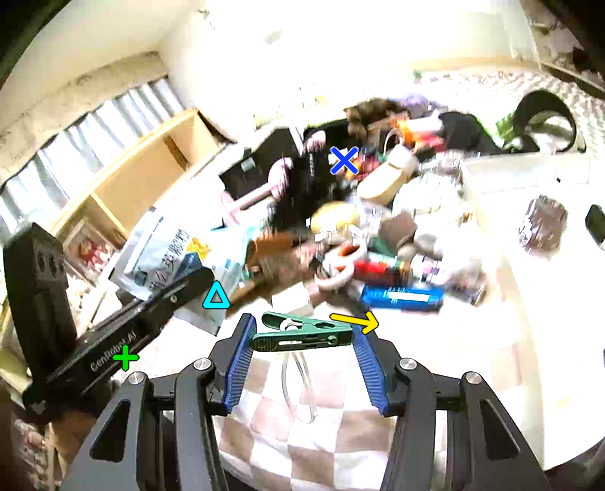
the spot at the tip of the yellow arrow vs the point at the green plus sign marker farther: The spot at the tip of the yellow arrow
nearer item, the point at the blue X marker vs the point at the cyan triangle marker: The point at the cyan triangle marker
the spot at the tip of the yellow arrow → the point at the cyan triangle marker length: 0.137 m
